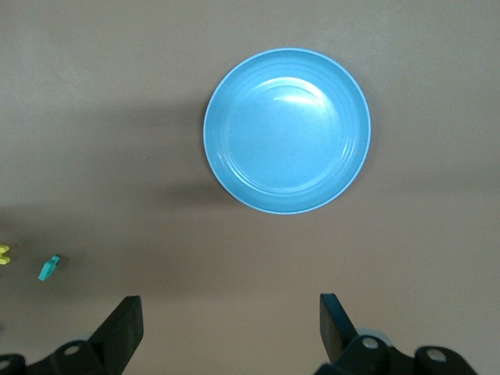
Question: In the real world, how wide is the blue plate? Report lengths in millimetres. Roughly is fine.
Answer: About 195 millimeters

